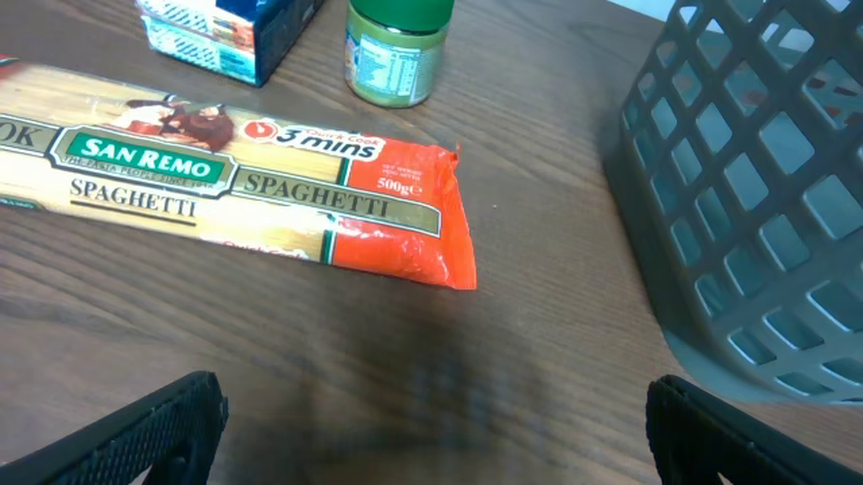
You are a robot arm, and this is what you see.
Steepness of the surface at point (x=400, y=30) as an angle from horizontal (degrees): 89 deg
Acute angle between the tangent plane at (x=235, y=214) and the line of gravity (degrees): 47 deg
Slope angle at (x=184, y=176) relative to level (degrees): 12 deg
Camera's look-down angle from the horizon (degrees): 53 deg
